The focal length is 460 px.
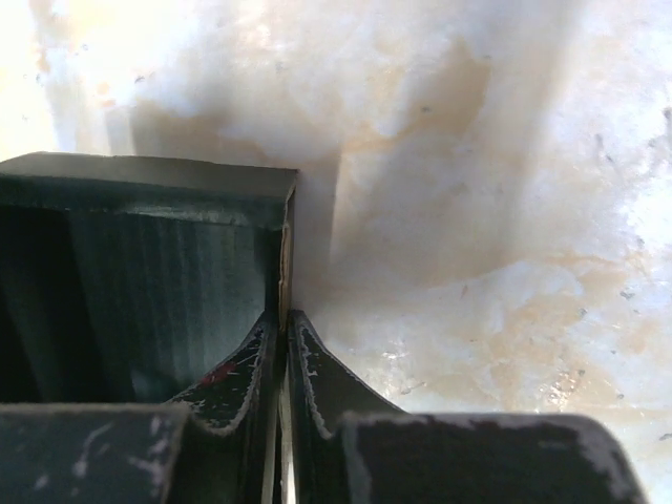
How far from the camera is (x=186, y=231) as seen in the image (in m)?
0.14

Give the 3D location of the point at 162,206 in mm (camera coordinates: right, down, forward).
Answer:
(-47, -12, 118)

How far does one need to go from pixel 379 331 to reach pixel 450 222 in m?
0.04

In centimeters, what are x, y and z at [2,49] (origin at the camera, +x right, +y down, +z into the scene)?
(-11.7, -7.1, 14.8)

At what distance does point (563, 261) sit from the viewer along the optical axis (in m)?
0.11

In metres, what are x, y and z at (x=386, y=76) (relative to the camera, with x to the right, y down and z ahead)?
(0.012, -0.041, 0.107)

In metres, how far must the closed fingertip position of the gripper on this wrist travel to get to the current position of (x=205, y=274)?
0.03

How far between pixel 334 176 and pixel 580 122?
57 millimetres

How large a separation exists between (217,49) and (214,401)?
9.2 centimetres

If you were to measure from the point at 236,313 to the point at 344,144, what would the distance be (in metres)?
0.07

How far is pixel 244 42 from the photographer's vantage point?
0.12 metres

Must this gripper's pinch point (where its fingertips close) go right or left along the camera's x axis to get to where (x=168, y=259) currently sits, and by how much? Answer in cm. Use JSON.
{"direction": "left", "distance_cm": 4.0}

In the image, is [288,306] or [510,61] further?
[288,306]

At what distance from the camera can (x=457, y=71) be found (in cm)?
10.2

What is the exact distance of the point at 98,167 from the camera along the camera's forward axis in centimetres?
13.6

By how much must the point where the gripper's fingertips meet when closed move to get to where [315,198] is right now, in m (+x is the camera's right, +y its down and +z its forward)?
(0.011, -0.037, -0.019)

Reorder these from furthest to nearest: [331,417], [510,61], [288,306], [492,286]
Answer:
[288,306] > [492,286] > [510,61] > [331,417]

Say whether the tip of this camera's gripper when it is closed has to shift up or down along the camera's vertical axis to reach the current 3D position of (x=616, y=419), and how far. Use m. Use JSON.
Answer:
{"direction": "down", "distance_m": 0.023}

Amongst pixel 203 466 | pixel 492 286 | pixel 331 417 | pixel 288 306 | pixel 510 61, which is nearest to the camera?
pixel 203 466

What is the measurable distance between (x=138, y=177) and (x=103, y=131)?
0.04 meters

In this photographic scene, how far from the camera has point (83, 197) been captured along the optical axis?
12.4cm

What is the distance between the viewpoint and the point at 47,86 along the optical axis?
0.15 meters

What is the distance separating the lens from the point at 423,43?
10.2cm

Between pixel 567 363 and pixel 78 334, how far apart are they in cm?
16.5

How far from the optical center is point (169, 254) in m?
0.15

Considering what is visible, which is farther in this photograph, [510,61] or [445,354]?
[445,354]
